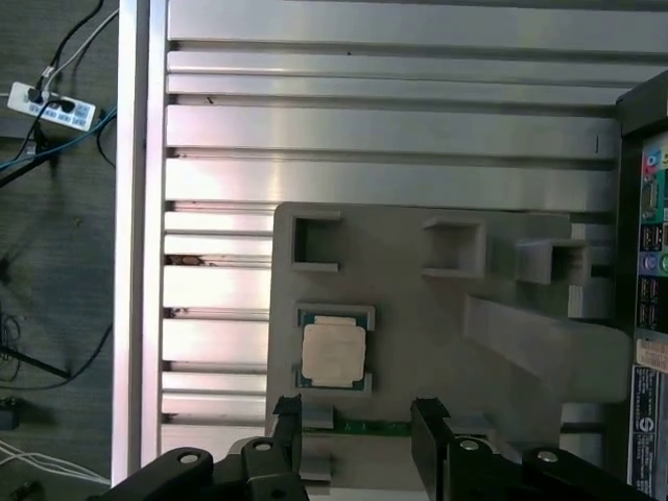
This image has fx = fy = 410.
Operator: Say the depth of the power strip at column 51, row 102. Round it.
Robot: 1.05 m.
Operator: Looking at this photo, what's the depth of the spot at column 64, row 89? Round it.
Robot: 1.10 m.
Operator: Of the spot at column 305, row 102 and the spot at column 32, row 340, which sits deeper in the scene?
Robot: The spot at column 32, row 340.
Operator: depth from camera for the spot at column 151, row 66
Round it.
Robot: 0.30 m.
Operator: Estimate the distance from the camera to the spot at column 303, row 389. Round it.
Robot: 0.29 m.
